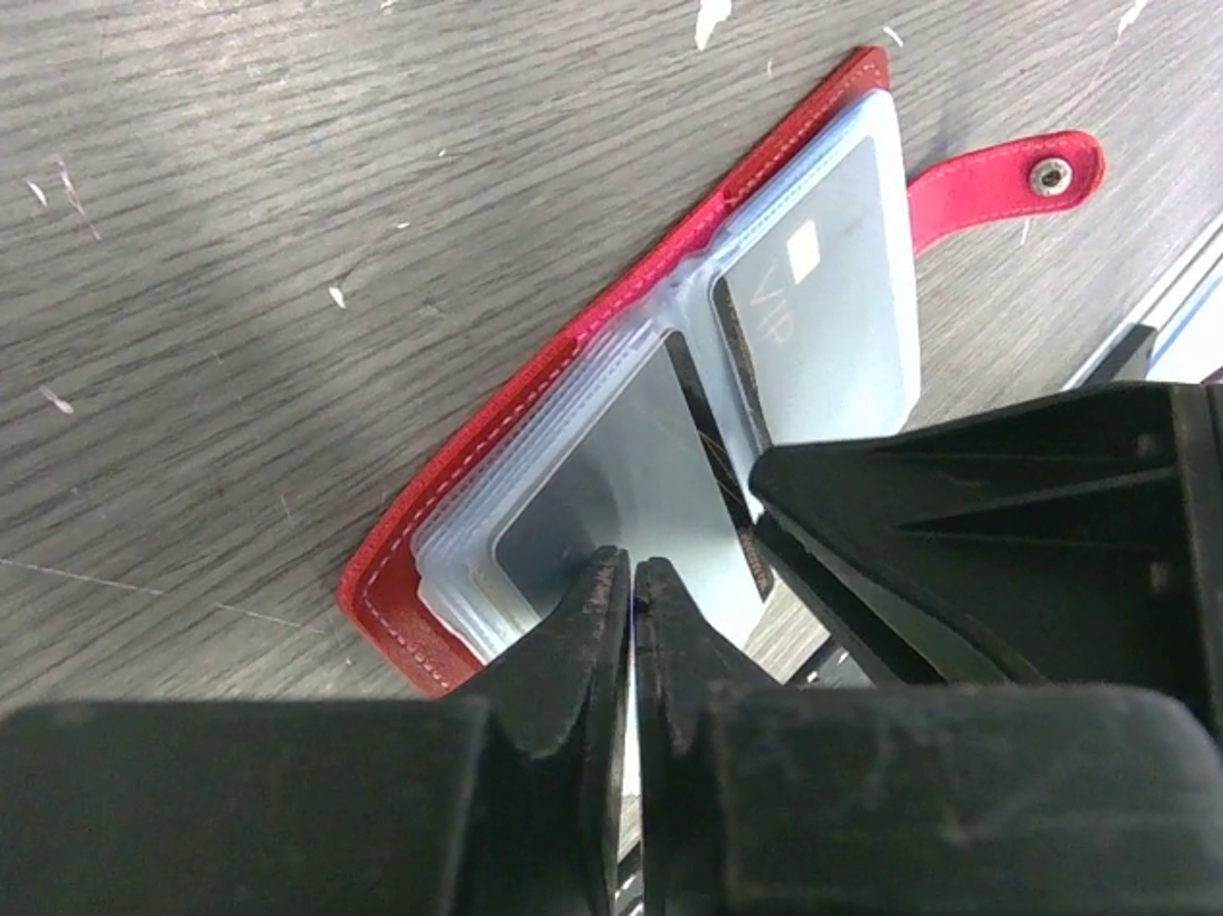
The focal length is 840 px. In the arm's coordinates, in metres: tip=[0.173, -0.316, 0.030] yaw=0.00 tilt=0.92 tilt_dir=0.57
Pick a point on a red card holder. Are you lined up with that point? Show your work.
Red card holder: at (973, 191)
Going straight down, the gripper lands at: (560, 536)
Gap right in the picture ≈ 0.132 m
Gap up in the picture ≈ 0.054 m
Picture right, in the arm's axes = (cos(yaw), sin(yaw)) = (cos(0.00), sin(0.00)) = (1.000, 0.000)
Picture up, in the arm's axes = (-sin(yaw), cos(yaw)) = (0.000, 1.000)
Move = gap right × picture right + gap up × picture up = 0.132 × (1.000, 0.000) + 0.054 × (0.000, 1.000) = (0.132, 0.054) m
Target = tip + move = (0.173, -0.316) + (0.132, 0.054) = (0.305, -0.262) m
Length of the move = √(0.132² + 0.054²) = 0.143 m
Lined up (within 0.02 m)? 0.143 ≥ 0.02, so no
